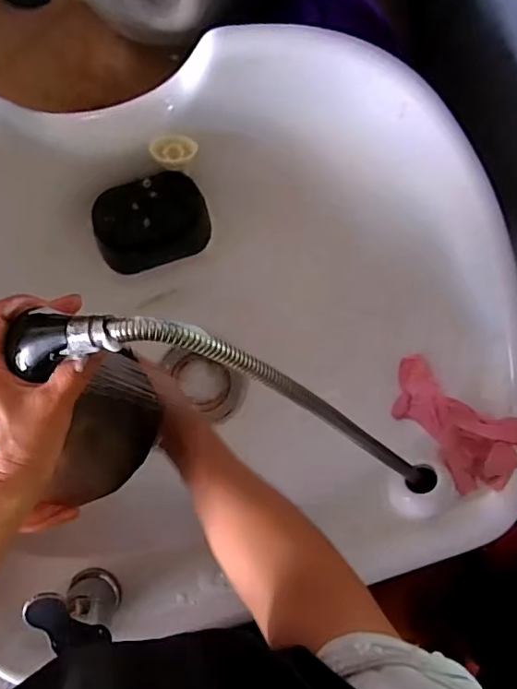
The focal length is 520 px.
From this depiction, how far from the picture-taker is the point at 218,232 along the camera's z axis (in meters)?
0.624

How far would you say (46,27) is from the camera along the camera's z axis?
0.563 m

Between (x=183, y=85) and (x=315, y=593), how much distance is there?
1.508 feet

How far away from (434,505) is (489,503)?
2.10 inches

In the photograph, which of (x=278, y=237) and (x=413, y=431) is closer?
(x=413, y=431)

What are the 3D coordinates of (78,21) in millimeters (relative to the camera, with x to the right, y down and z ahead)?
(-190, -332, 560)

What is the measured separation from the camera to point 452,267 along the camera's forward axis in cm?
51.6

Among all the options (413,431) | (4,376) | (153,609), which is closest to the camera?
(4,376)

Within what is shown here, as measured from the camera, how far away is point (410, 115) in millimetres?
496

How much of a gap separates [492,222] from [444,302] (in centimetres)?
8.1

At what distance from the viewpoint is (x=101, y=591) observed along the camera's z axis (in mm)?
455

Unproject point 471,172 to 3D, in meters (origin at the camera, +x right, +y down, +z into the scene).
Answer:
(0.183, -0.147, 0.486)

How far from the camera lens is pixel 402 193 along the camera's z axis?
0.530 m

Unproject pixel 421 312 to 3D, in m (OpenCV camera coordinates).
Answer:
(0.162, -0.029, 0.542)

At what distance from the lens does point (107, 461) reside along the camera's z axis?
15.67 inches

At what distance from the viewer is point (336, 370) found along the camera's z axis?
23.68 inches

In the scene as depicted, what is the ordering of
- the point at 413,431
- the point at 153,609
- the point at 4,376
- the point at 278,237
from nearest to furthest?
the point at 4,376
the point at 153,609
the point at 413,431
the point at 278,237

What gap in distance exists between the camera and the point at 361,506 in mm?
507

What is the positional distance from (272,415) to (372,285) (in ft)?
0.620

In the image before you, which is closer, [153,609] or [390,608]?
[153,609]

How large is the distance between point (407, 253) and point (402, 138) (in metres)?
0.105

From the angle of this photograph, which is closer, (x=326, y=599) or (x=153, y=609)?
(x=326, y=599)

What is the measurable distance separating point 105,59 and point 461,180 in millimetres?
377
